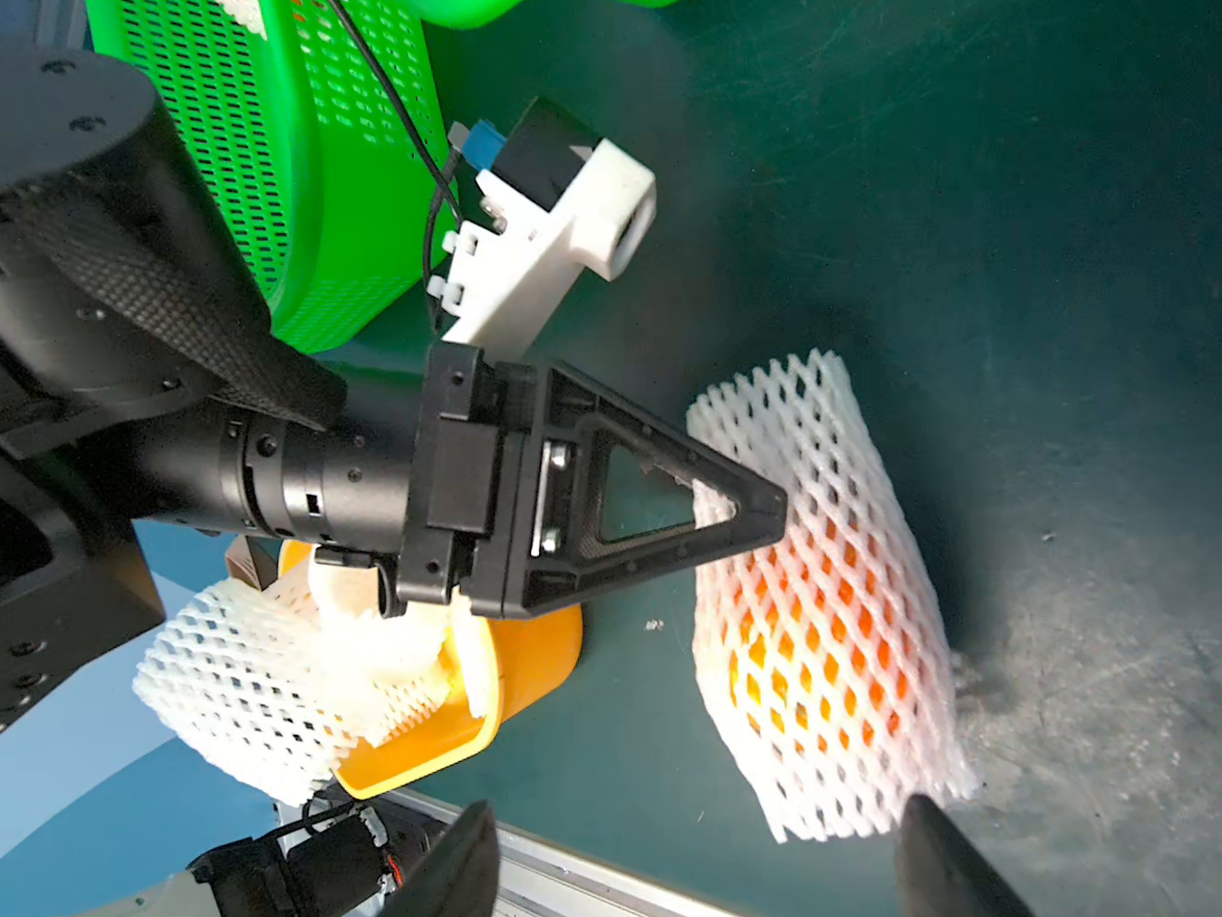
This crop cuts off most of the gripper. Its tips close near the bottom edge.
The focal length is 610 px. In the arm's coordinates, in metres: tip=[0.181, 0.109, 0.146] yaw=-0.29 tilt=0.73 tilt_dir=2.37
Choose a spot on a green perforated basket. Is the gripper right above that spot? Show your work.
Green perforated basket: at (317, 177)
Going straight down, the gripper lands at: (921, 634)
Error right in the picture ≈ -0.241 m
Error up in the picture ≈ 0.150 m
Picture right, in the arm's axes = (cos(yaw), sin(yaw)) = (cos(-0.29), sin(-0.29)) = (0.958, -0.286)
Picture up, in the arm's axes = (-sin(yaw), cos(yaw)) = (0.286, 0.958)
Move = error right * picture right + error up * picture up = -0.241 * (0.958, -0.286) + 0.150 * (0.286, 0.958) = (-0.188, 0.213) m
Goal = tip + move = (0.181, 0.109) + (-0.188, 0.213) = (-0.007, 0.322) m
Length of the move = sqrt((-0.188)^2 + 0.213^2) = 0.284 m
Lined up (within 0.02 m)? 0.284 >= 0.02, so no
